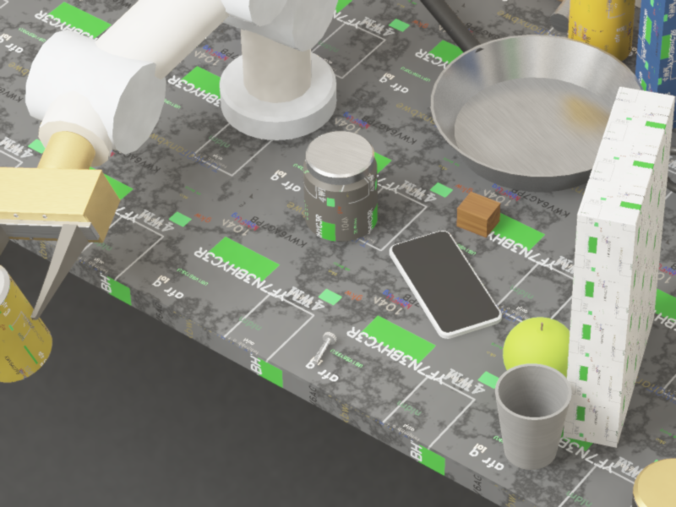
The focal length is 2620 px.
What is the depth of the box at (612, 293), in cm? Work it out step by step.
True span ≈ 35.6 cm
Edge pixels: (598, 443), (632, 89)
Span in pixels = sqrt((632 - 598)^2 + (443 - 89)^2) = 356 px
Distance from the camera = focal length * true span / span in pixels = 2620 * 35.6 / 356 = 262.0 cm
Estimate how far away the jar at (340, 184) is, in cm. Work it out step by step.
True span ≈ 11.8 cm
Edge pixels: (340, 131), (340, 241)
Span in pixels = 241 - 131 = 110 px
Distance from the camera = focal length * true span / span in pixels = 2620 * 11.8 / 110 = 281.1 cm
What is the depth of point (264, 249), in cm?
281.0
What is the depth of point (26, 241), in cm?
284.9
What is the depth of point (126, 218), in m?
2.849
